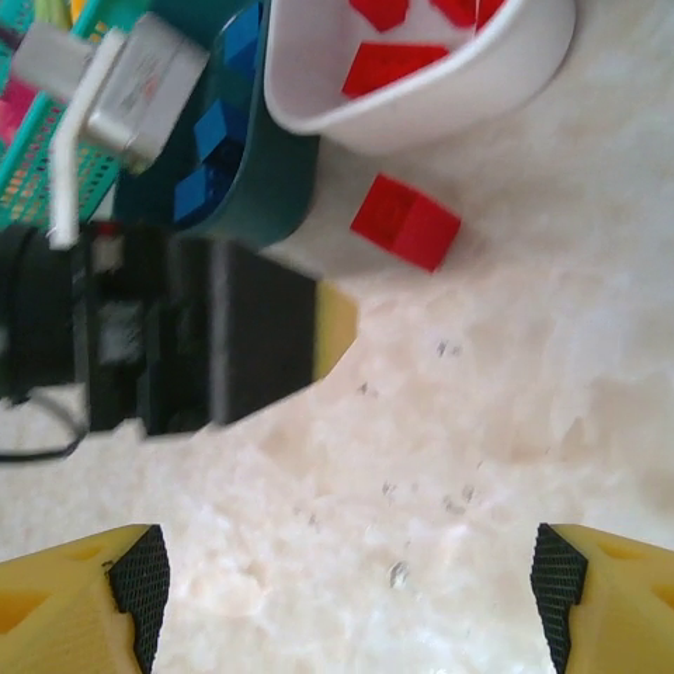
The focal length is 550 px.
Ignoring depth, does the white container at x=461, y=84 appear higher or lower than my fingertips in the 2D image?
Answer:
higher
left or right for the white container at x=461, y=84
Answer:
right
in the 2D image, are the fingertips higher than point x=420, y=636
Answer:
yes
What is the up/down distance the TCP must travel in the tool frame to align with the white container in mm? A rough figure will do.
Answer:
up 69 mm
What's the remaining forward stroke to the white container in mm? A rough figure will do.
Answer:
about 202 mm
